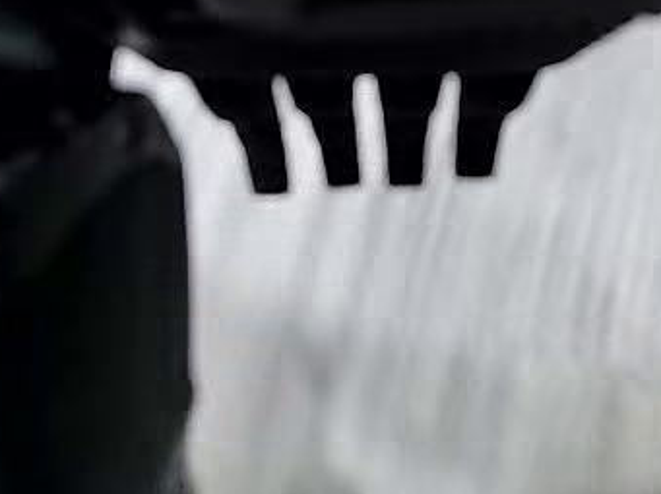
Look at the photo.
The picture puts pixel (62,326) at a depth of 2.8in.
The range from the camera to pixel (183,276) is 3.6in.
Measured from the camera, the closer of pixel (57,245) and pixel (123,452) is pixel (57,245).
